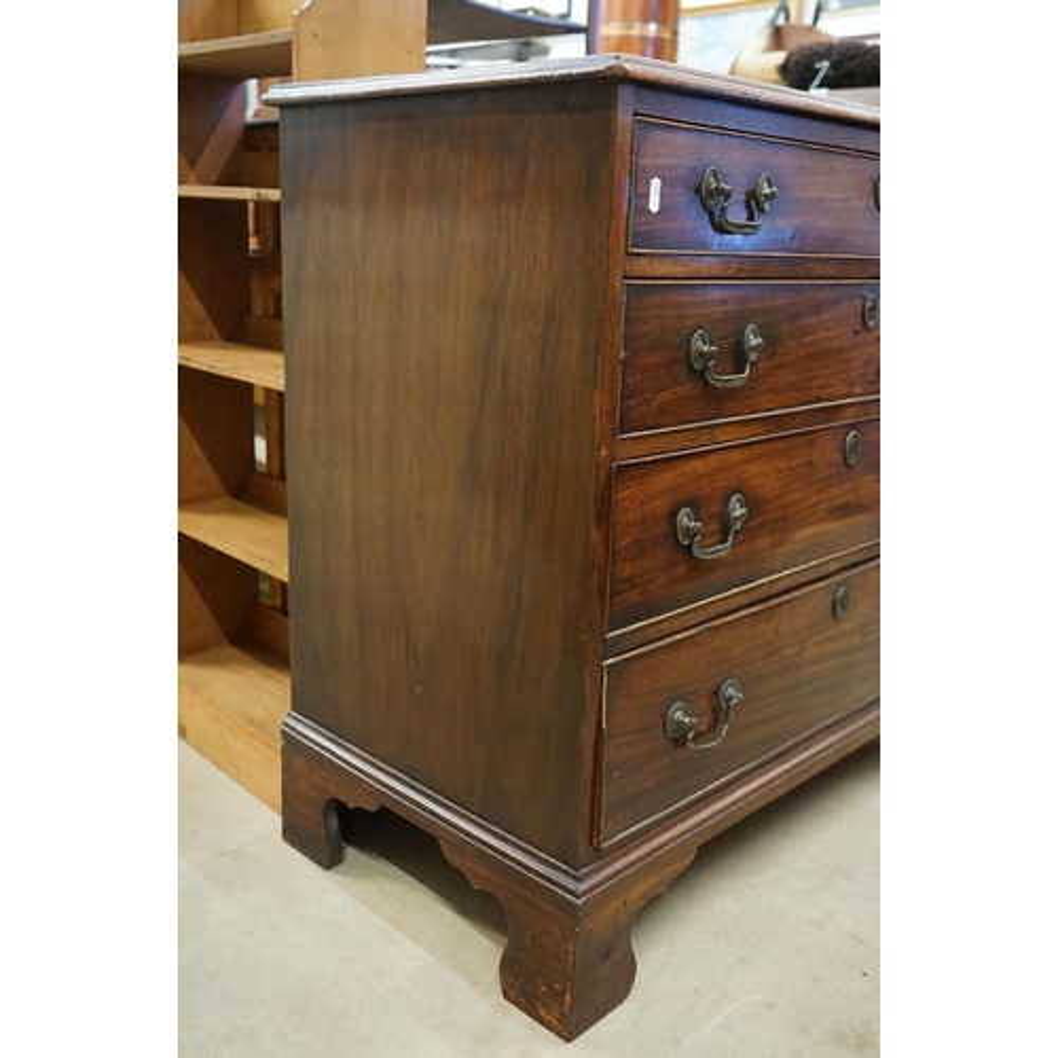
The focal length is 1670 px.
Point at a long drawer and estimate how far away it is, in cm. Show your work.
Pixel: (758, 688)
Endpoints: (602, 781), (879, 602)
Span in pixels = √((879 − 602)² + (781 − 602)²) = 330 px
Physical span ≈ 32.1 cm
Distance = focal length × physical span ÷ span in pixels = 1670 × 32.1 ÷ 330 = 162.4 cm
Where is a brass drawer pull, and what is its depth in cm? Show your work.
Pixel: (690, 722)
Endpoints: (669, 737), (741, 692)
Span in pixels = √((741 − 669)² + (737 − 692)²) = 85 px
Physical span ≈ 7.8 cm
Distance = focal length × physical span ÷ span in pixels = 1670 × 7.8 ÷ 85 = 153.2 cm
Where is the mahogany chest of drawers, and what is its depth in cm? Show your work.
Pixel: (580, 479)
Endpoints: (555, 1029), (606, 56)
Span in pixels = √((606 − 555)² + (1029 − 56)²) = 974 px
Physical span ≈ 88.5 cm
Distance = focal length × physical span ÷ span in pixels = 1670 × 88.5 ÷ 974 = 151.7 cm
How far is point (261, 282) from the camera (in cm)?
198.6
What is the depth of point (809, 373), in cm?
160.3
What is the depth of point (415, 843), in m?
1.783
